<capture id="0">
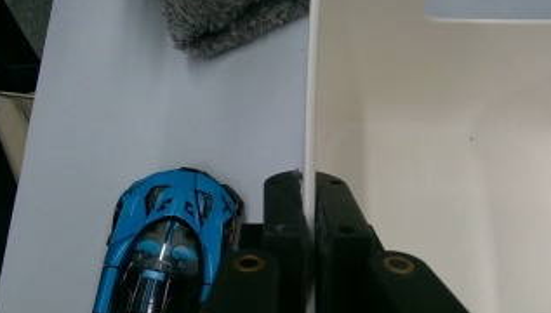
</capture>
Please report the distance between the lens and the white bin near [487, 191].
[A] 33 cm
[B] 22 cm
B
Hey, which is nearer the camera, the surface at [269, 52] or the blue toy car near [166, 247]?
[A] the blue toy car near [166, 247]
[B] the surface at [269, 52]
A
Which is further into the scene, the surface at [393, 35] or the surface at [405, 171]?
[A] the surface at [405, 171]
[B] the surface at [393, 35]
A
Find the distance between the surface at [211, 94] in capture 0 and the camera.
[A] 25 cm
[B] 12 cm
A
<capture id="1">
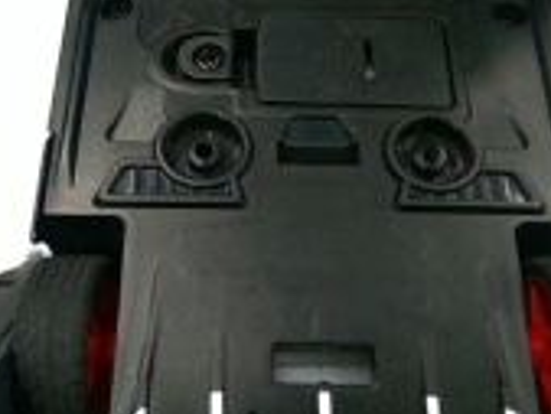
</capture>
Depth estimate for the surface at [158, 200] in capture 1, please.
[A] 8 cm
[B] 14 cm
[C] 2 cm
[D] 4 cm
A
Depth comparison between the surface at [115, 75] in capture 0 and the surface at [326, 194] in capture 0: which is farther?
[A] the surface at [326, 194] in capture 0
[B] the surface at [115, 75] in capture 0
B
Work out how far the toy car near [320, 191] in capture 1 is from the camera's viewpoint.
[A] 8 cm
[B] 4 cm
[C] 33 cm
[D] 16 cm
A
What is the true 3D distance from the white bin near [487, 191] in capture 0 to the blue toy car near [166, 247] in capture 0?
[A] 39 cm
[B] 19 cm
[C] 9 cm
B
